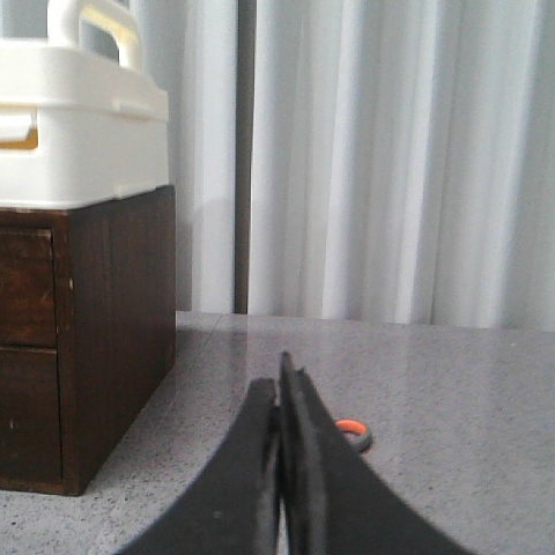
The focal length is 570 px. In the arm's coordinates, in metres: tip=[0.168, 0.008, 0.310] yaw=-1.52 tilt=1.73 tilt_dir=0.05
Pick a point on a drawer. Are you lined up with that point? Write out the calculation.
Drawer: pixel (5, 263)
Going straight down, the gripper lands: below the image
Offset right in the image ≈ -0.186 m
Offset up in the image ≈ 0.267 m
Image right, in the arm's axes = (cos(yaw), sin(yaw)) = (cos(-1.52), sin(-1.52)) = (0.051, -0.999)
Image up, in the arm's axes = (-sin(yaw), cos(yaw)) = (0.999, 0.051)
Move = offset right · image right + offset up · image up = -0.186 · (0.051, -0.999) + 0.267 · (0.999, 0.051) = (0.257, 0.199) m
Target = tip + move = (0.168, 0.008) + (0.257, 0.199) = (0.425, 0.207) m
Distance to move = √(0.257² + 0.199²) = 0.325 m
Lined up (within 0.02 m)? 0.325 ≥ 0.02, so no
